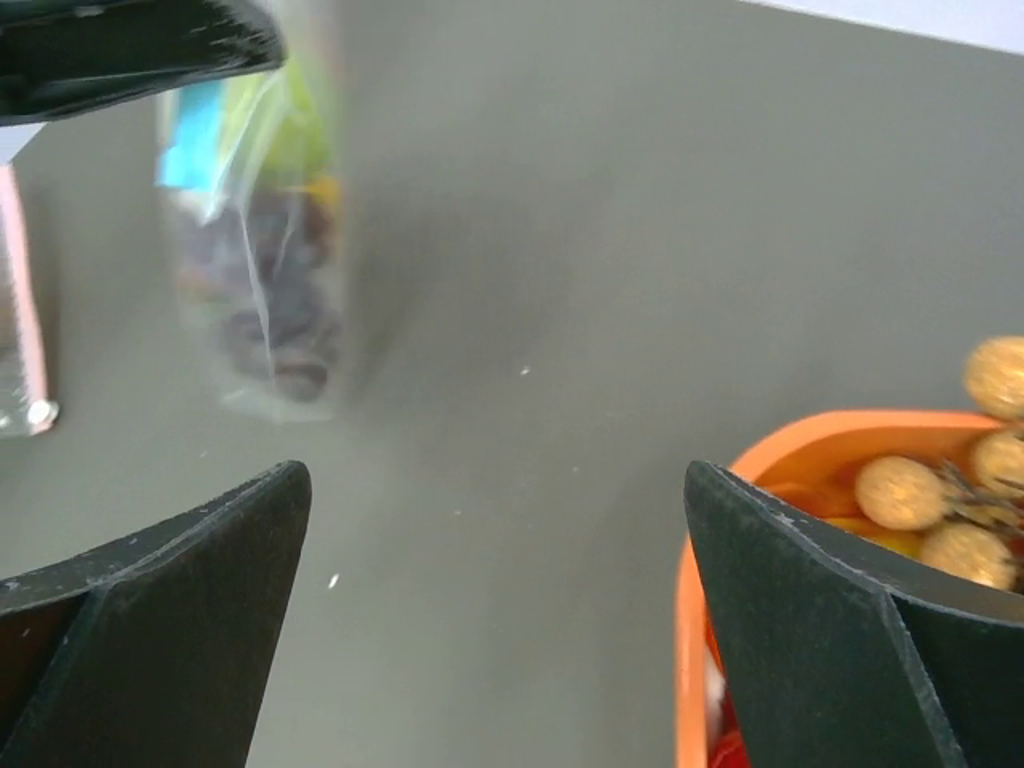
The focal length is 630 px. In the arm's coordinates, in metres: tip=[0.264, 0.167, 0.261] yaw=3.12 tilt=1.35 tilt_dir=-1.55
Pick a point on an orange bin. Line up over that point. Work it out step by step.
Orange bin: at (808, 463)
Spot straight below the gripper: (565, 612)
Offset right in the picture ~ 0.102 m
Offset up in the picture ~ 0.032 m
Picture right, in the arm's axes = (cos(yaw), sin(yaw)) = (cos(3.12), sin(3.12)) = (-1.000, 0.022)
Picture up, in the arm's axes = (-sin(yaw), cos(yaw)) = (-0.022, -1.000)
Move = offset right * picture right + offset up * picture up = 0.102 * (-1.000, 0.022) + 0.032 * (-0.022, -1.000) = (-0.103, -0.030) m
Goal = tip + move = (0.264, 0.167) + (-0.103, -0.030) = (0.161, 0.137) m
Distance to move = sqrt((-0.103)**2 + (-0.030)**2) = 0.107 m
Lined up to begin with (within 0.02 m)? 0.107 >= 0.02, so no
